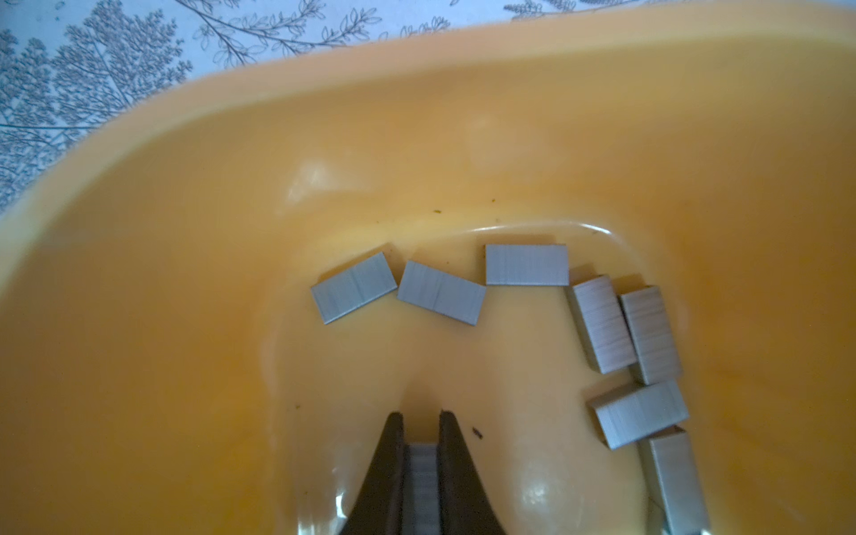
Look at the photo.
Work out how long the loose strips is.
about 26 millimeters
Teleop here, how wide is the loose strips so I can set the jaws?
about 12 millimeters
What depth would a depth sensor at the camera report for the patterned table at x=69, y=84?
about 114 millimeters
Tell me how far it is between the loose strips at x=526, y=264 and the patterned table.
about 181 millimeters
